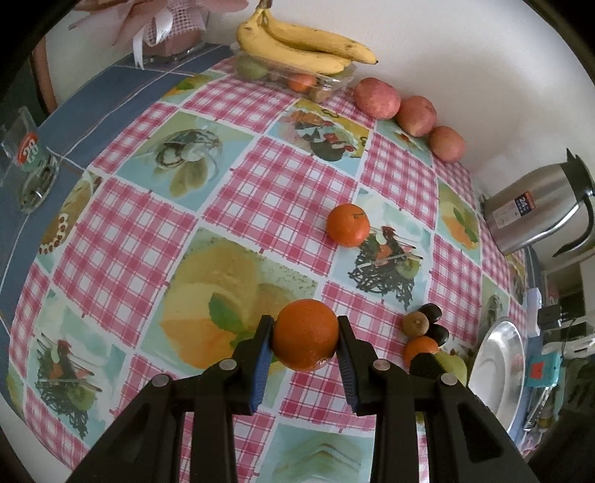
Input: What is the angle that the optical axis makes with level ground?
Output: 63 deg
